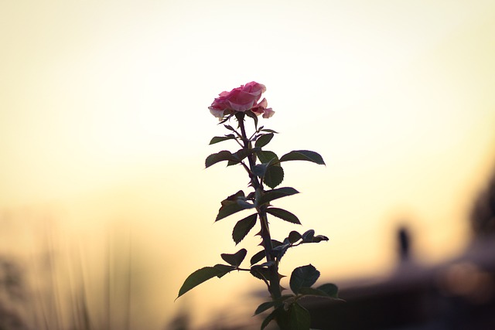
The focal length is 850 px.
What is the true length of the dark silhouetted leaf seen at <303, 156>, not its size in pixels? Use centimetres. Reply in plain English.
Around 4.7 cm long.
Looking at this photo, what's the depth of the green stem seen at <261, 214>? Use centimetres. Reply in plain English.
Close to 97.0 cm.
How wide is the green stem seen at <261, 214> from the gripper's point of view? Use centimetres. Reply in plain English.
That'd be about 0.7 cm.
